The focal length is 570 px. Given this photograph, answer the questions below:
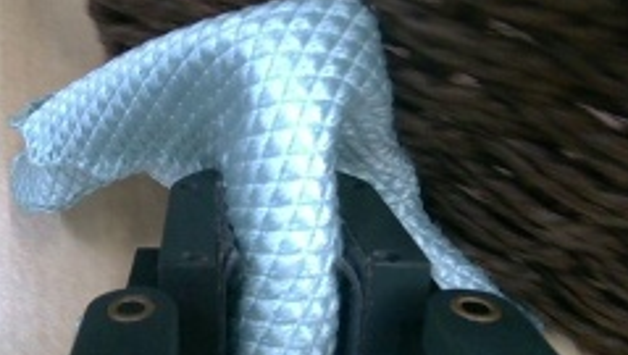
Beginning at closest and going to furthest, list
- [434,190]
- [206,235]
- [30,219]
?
1. [206,235]
2. [434,190]
3. [30,219]

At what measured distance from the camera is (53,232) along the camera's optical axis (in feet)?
0.426

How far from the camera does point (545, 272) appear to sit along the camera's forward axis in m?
0.121

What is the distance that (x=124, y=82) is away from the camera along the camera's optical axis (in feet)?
0.274

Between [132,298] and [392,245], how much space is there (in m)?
0.035

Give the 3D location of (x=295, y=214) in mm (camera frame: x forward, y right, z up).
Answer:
(78, -3, -5)

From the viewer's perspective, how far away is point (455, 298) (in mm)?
74

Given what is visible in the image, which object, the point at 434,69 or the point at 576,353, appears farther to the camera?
the point at 576,353

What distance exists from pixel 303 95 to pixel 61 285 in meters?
0.083

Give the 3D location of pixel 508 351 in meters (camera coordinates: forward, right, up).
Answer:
(0.065, 0.020, -0.019)

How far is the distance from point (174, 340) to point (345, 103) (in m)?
0.039

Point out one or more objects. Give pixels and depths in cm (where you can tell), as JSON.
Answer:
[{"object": "cloth", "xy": [279, 93], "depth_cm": 7.7}, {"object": "basket wall", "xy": [555, 67]}]

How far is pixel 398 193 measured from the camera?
0.102m

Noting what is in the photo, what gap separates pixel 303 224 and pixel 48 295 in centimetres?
7.9

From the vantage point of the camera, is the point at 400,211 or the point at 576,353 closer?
the point at 400,211

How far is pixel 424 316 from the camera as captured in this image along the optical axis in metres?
0.078

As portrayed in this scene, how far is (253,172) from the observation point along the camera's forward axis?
0.259 feet

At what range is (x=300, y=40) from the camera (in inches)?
3.00
